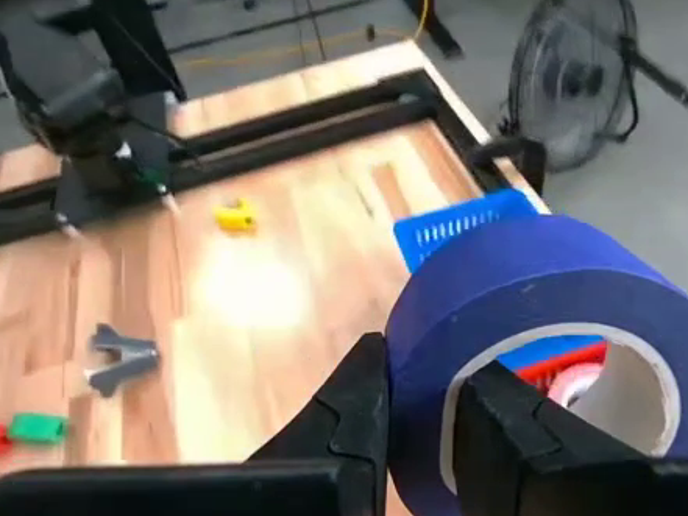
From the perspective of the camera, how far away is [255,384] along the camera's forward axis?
0.404 metres

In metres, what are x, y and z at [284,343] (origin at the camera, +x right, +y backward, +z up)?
(-0.049, -0.425, -0.072)

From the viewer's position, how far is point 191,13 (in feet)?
9.753

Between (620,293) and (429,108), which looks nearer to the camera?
(620,293)

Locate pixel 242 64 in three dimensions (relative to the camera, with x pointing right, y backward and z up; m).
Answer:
(-0.494, -2.503, 0.950)

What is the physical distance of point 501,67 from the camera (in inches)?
88.08

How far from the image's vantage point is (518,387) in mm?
76

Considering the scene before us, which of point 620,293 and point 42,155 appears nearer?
point 620,293

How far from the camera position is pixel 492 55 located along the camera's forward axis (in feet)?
7.605

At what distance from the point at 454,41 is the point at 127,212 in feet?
7.457

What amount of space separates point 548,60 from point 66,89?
4.358 ft

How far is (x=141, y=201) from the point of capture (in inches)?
21.93

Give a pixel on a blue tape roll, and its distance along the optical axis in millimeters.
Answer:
[559,353], 317 millimeters

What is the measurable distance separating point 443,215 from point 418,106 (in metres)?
0.223

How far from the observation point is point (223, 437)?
1.246 ft

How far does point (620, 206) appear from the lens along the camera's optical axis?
1571 millimetres

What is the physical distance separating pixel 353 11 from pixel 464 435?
2.987 metres

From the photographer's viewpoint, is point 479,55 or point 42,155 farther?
point 479,55
